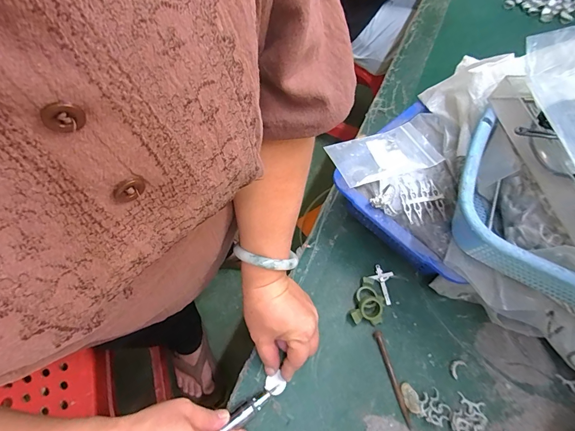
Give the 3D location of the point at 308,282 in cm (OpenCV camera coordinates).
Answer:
(2.5, 8.4, 42.9)

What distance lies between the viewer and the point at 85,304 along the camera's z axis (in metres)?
0.144

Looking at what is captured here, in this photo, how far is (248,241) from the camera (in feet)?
1.054

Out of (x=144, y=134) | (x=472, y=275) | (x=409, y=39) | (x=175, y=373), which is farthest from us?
(x=175, y=373)

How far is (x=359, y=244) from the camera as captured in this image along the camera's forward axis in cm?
46.0

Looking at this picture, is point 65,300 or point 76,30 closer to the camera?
point 76,30

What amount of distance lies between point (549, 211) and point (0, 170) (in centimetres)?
40.5

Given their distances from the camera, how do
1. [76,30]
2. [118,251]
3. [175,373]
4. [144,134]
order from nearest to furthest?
[76,30] < [144,134] < [118,251] < [175,373]

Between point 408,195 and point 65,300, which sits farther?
point 408,195

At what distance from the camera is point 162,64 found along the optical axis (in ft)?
0.365

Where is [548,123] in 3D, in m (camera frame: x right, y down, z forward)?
(0.221, -0.079, 0.295)

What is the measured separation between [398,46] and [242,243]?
606mm

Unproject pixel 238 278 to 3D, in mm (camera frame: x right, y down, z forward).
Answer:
(-173, 216, 1154)

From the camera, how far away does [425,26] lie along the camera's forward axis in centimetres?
72.2

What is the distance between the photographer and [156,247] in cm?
16.0

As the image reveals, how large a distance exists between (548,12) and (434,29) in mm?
255

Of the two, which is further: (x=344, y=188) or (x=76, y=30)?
(x=344, y=188)

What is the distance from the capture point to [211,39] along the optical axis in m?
0.124

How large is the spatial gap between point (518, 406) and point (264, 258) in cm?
31.8

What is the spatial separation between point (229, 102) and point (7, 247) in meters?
0.102

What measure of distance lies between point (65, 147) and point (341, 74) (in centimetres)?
19.2

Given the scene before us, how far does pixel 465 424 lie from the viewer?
0.365m

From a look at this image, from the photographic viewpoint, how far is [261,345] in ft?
1.139
